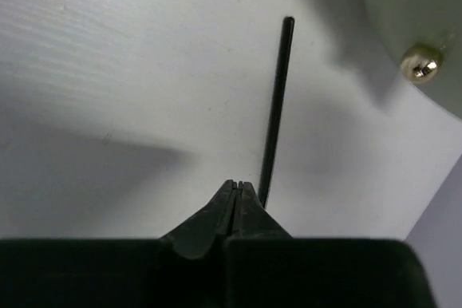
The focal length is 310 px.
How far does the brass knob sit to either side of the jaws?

Approximately 10.7 centimetres to the right.

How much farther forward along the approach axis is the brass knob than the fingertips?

I'd say 7.8 centimetres.

